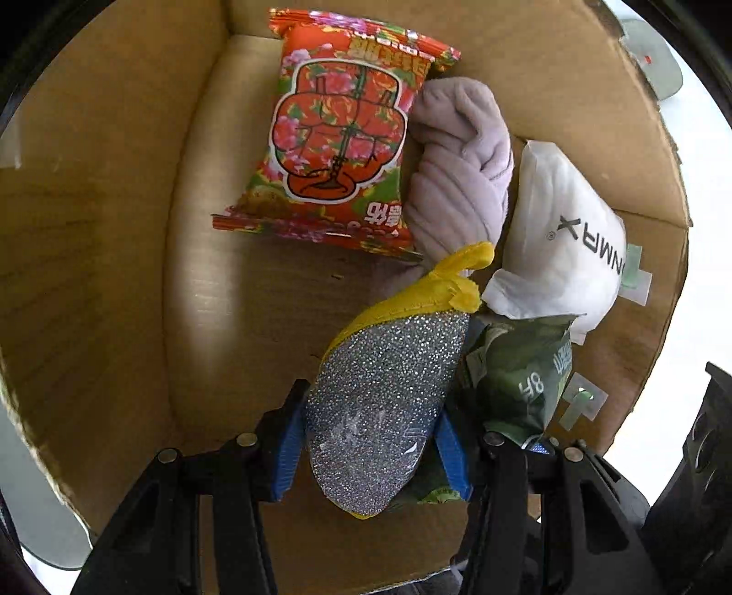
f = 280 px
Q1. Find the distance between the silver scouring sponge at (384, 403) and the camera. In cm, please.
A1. 9.4 cm.

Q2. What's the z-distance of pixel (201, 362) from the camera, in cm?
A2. Approximately 14.1 cm.

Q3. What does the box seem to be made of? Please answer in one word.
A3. Cardboard

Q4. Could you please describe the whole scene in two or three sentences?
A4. A black gripper with blue pads is holding a sparkly silver sponge-like item with yellow edging above the inside of a brown box. In the box there are a red floral snack packet, a twisted pale purple cloth, a white package with dark lettering and a dark green packet.

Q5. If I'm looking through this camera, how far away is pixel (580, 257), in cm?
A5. Approximately 12.5 cm.

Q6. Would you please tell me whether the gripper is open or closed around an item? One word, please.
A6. Closed

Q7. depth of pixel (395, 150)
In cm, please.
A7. It's roughly 9.3 cm from the lens.

